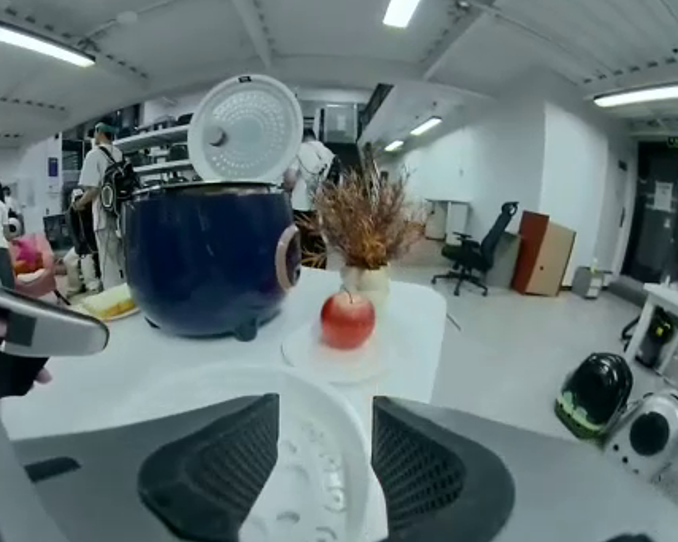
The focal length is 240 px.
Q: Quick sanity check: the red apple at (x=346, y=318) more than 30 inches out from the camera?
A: no
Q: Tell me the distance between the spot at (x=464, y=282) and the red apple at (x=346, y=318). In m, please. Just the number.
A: 3.059
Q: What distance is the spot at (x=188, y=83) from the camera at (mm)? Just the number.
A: 2486
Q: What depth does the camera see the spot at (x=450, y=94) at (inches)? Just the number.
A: 130.6
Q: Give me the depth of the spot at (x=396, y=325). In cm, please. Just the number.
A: 39.7
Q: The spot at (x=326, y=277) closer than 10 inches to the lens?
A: no
